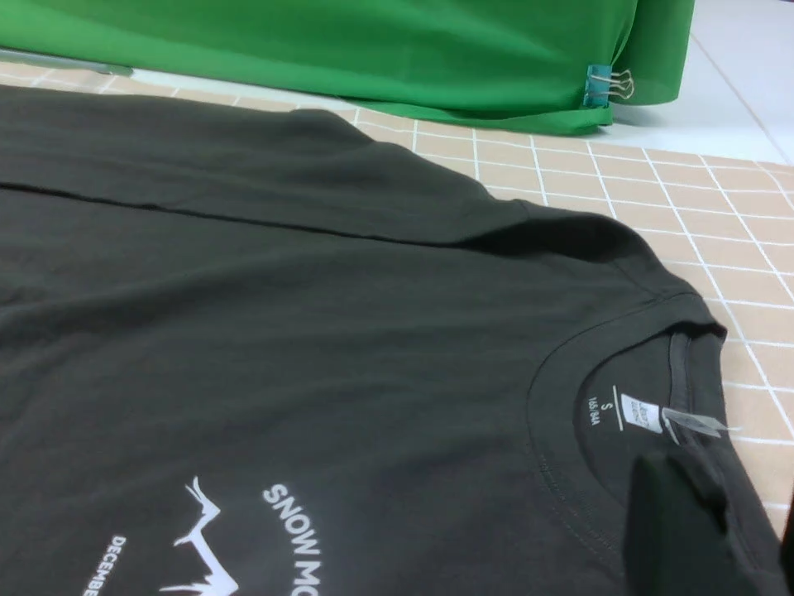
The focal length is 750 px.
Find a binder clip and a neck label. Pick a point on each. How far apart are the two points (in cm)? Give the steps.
Binder clip: pixel (606, 83), depth ~ 61.5 cm
Neck label: pixel (640, 411), depth ~ 35.9 cm
Offset in the image plane ~ 23.7 cm
Depth offset = 61.5 - 35.9 = 25.6 cm
Distance = sqrt(offset in the image plane**2 + depth offset**2) = sqrt(23.7**2 + 25.6**2) = 34.9 cm
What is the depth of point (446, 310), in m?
0.406
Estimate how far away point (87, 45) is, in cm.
65.5
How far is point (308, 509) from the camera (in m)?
0.289
